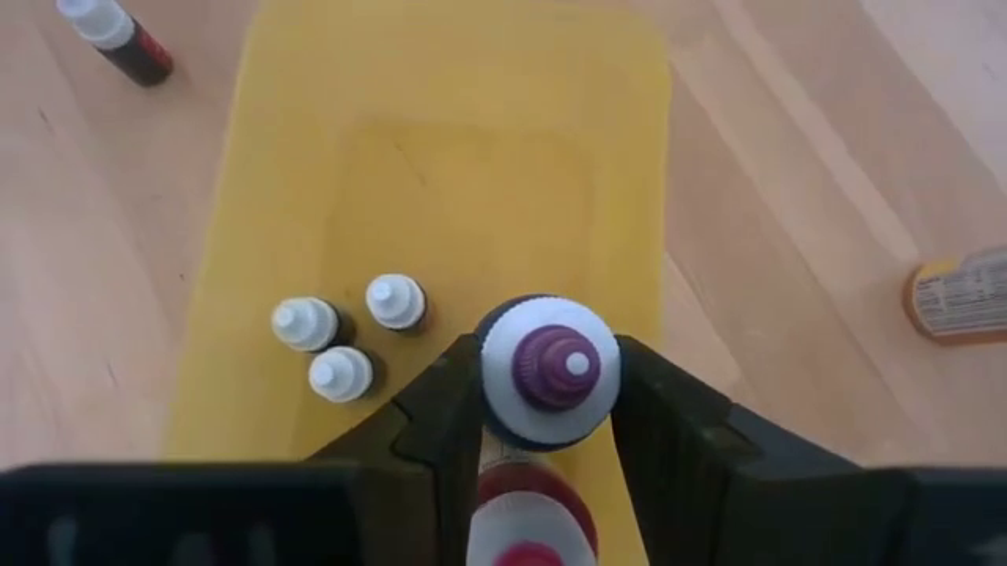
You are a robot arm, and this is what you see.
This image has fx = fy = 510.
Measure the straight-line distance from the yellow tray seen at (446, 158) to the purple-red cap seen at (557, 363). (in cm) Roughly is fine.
~14 centimeters
